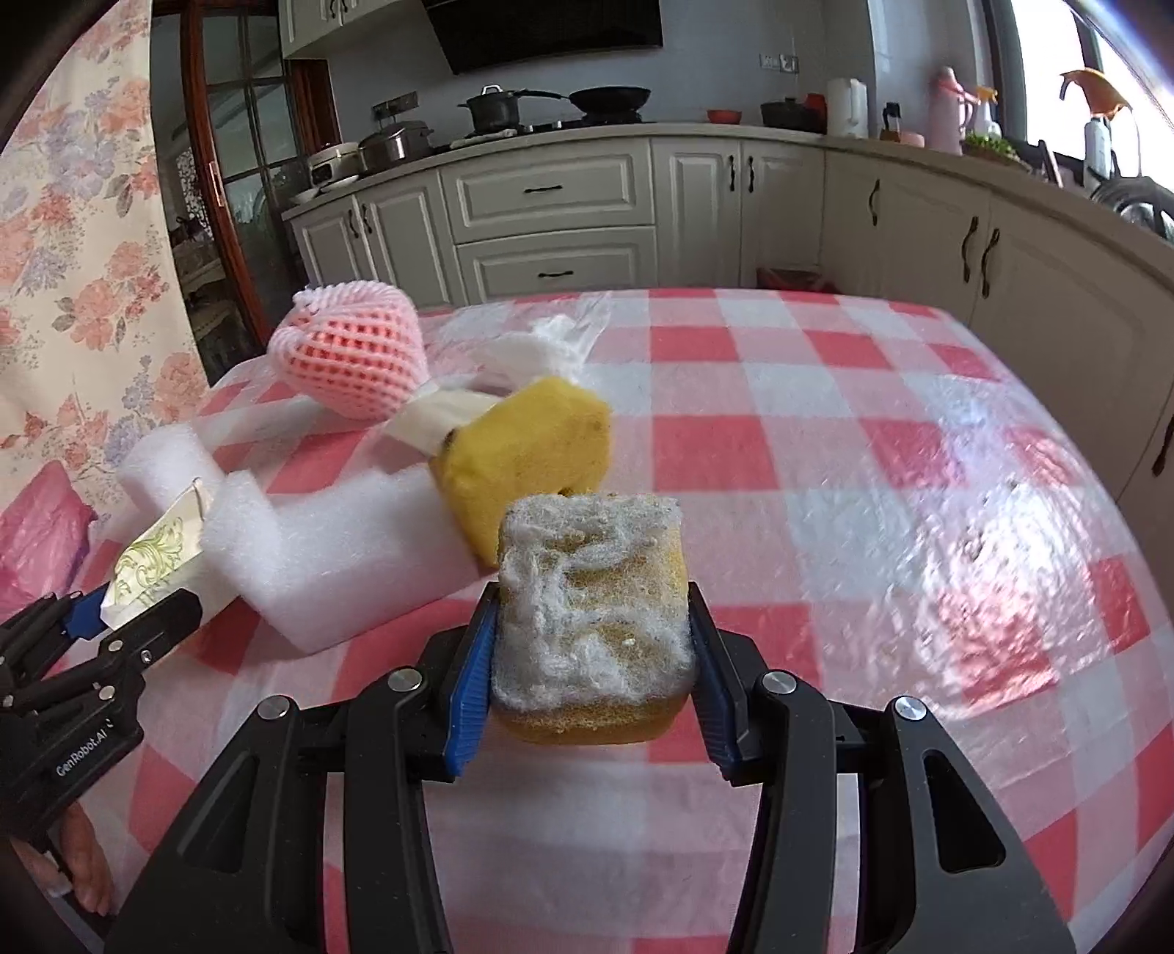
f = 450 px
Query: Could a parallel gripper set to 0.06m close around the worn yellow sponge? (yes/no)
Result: yes
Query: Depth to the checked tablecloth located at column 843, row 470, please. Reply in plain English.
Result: Depth: 0.191m.
